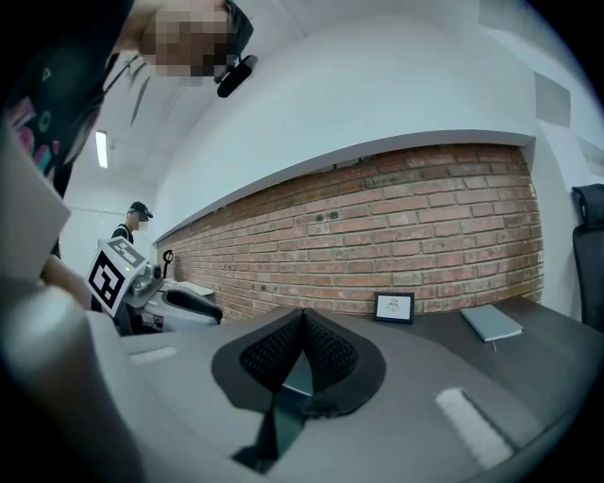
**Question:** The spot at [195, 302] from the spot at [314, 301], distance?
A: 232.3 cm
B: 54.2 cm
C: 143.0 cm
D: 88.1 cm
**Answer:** B

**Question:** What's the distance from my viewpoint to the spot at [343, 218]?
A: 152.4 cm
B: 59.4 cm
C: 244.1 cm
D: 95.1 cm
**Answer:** B

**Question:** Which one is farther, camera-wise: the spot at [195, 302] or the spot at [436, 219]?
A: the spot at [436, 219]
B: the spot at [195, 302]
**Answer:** A

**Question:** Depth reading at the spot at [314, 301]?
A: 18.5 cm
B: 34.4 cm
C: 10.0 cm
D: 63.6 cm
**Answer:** D

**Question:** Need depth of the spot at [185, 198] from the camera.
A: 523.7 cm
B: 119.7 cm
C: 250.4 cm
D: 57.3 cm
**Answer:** B

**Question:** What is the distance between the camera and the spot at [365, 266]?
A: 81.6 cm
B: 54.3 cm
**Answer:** B

